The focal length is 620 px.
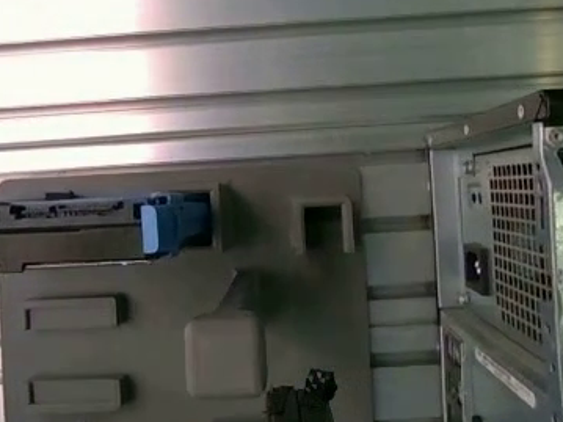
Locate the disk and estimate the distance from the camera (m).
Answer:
[58,229], 0.217 m

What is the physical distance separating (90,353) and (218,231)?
11.3cm

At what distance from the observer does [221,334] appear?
0.23 m

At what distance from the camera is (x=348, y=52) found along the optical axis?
0.37 metres

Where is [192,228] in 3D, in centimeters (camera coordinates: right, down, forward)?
(-4.1, 0.8, 28.8)

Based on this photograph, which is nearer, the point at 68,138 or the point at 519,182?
the point at 519,182

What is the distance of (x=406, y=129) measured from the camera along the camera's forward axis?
0.37m

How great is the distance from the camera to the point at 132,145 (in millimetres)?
370

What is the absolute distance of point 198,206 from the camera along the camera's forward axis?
1.011 ft

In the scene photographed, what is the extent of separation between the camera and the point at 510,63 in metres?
0.37

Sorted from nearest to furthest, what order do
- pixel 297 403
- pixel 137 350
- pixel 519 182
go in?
pixel 297 403, pixel 519 182, pixel 137 350

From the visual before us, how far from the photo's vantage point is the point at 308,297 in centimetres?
36.6

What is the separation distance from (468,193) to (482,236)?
31mm

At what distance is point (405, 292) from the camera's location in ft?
1.23

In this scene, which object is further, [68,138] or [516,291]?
[68,138]

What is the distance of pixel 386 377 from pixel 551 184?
0.20 m

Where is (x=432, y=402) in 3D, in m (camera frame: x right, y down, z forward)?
(0.088, 0.111, 0.373)

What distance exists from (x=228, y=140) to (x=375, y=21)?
0.11 m
